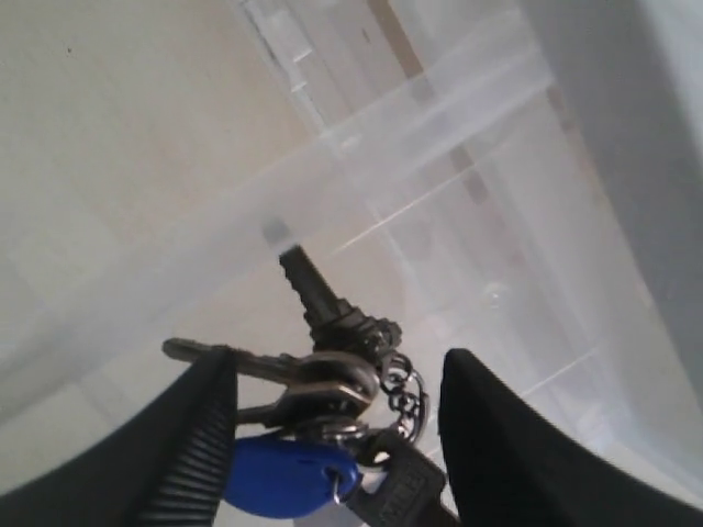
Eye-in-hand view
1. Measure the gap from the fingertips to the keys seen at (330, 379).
Measured at the fingertips, my distance to the keys seen at (330, 379) is 1.7 cm.
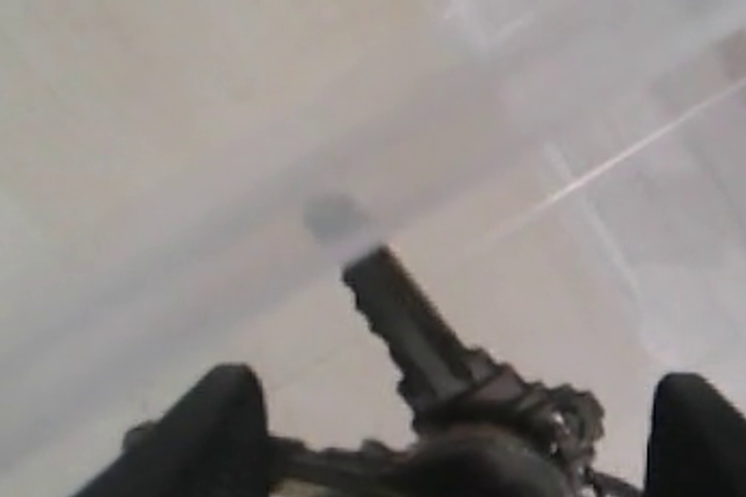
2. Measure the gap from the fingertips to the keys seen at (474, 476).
Measured at the fingertips, my distance to the keys seen at (474, 476) is 0.8 cm.
